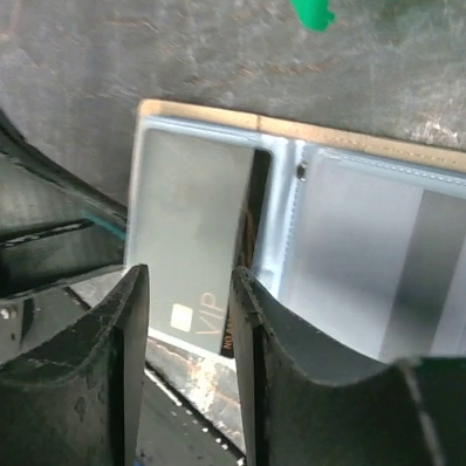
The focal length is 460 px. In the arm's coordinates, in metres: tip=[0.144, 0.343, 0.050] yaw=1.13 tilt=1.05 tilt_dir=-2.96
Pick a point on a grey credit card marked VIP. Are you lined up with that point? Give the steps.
Grey credit card marked VIP: pixel (191, 223)
Going straight down, the gripper lands at: (249, 263)
Error right in the image ≈ -0.024 m
Error up in the image ≈ 0.014 m
Image right, in the arm's axes = (cos(yaw), sin(yaw)) = (cos(1.13), sin(1.13)) = (0.427, 0.904)
Image up, in the arm's axes = (-sin(yaw), cos(yaw)) = (-0.904, 0.427)
Move = error right · image right + error up · image up = -0.024 · (0.427, 0.904) + 0.014 · (-0.904, 0.427) = (-0.023, -0.016) m
New position = tip + move = (0.144, 0.343) + (-0.023, -0.016) = (0.121, 0.327) m
Distance to move = √((-0.023)² + (-0.016)²) = 0.028 m
Lined up (within 0.02 m)? 0.028 ≥ 0.02, so no
